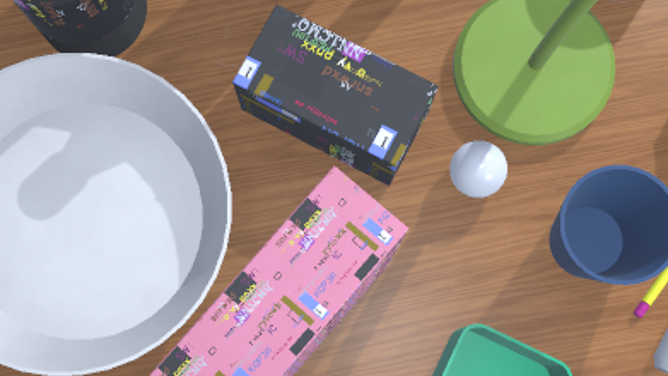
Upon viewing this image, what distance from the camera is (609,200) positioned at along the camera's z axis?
0.67 metres

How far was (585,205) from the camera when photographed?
68.4cm

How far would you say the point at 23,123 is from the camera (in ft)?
2.29

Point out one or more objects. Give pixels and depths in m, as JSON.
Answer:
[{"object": "ball", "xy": [479, 168], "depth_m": 0.653}]

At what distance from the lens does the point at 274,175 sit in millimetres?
695
